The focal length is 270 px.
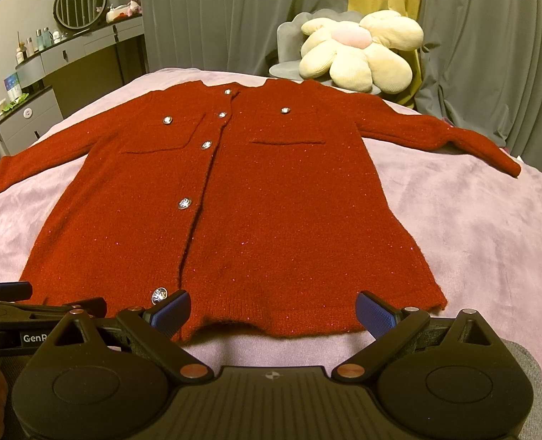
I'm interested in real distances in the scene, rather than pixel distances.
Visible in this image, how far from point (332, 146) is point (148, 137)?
291 mm

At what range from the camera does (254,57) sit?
120.4 centimetres

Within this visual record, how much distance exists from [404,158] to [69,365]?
1.431ft

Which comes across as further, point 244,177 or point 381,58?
point 381,58

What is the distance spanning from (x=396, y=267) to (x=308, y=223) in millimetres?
99

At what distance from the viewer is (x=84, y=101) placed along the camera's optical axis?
57.72 inches

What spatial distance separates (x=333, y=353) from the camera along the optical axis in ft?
0.629

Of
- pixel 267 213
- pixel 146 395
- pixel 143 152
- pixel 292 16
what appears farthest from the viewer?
pixel 292 16

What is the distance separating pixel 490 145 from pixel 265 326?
1.771 feet

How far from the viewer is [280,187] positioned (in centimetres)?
30.0

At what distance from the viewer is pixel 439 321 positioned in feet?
0.253

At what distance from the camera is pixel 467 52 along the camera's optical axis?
0.711 meters

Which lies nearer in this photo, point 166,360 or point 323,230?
point 166,360

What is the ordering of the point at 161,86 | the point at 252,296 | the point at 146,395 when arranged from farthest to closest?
the point at 161,86 > the point at 252,296 > the point at 146,395

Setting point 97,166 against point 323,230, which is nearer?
point 323,230

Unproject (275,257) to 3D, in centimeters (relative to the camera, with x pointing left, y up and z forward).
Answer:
(-0.4, -3.3, 23.8)

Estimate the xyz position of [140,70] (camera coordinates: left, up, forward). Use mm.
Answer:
(1028, 1190, 1666)

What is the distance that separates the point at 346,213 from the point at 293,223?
6.0 cm

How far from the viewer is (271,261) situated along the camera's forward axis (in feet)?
0.768

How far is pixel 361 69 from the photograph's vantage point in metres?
0.758

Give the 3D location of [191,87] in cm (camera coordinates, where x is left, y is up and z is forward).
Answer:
(17.6, 29.5, 51.9)

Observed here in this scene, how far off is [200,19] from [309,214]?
150.3cm

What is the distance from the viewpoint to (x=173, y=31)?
1.269 meters
